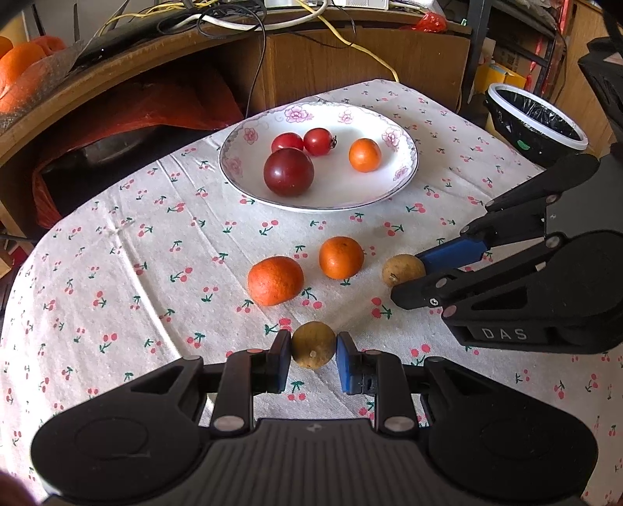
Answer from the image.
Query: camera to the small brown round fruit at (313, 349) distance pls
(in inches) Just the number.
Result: 5.5
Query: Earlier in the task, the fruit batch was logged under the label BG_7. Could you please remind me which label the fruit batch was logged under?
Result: BG_7
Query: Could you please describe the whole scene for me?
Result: Two black robot grippers with blue-padded fingers reach over a table covered in a white cloth with a cherry print. Several small round fruits sit on the cloth, some orange and some brown, and a white floral plate holds red, dark red and orange ones. Cables, a wooden desk and a black-lined bin are visible in the background.
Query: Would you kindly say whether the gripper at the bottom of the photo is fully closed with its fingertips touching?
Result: No, partly open
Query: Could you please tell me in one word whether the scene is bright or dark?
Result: Bright
